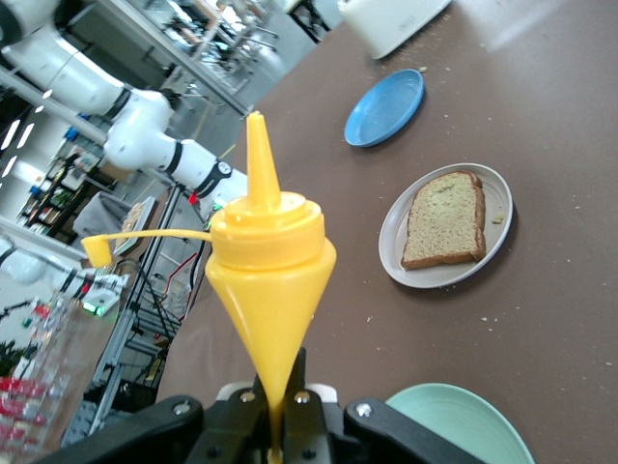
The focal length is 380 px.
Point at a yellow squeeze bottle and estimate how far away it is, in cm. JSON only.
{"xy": [271, 263], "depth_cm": 11.0}
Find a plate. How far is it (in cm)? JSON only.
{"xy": [498, 200], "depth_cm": 48.4}
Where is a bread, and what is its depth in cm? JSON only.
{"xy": [447, 212], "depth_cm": 51.8}
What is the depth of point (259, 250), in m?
0.109
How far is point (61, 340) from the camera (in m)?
2.006
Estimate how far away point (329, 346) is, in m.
0.580
